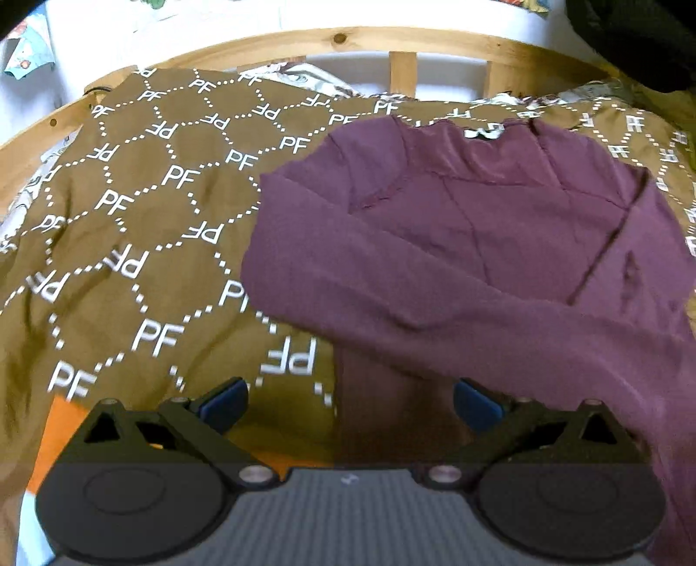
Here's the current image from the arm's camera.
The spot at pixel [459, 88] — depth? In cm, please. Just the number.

50.1

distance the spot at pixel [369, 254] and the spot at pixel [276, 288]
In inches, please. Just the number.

2.9

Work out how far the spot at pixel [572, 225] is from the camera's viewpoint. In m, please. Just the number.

0.274

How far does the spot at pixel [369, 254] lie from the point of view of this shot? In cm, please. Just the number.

24.6

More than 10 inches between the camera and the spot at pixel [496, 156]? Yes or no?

yes

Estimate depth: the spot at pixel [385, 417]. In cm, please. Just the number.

17.1

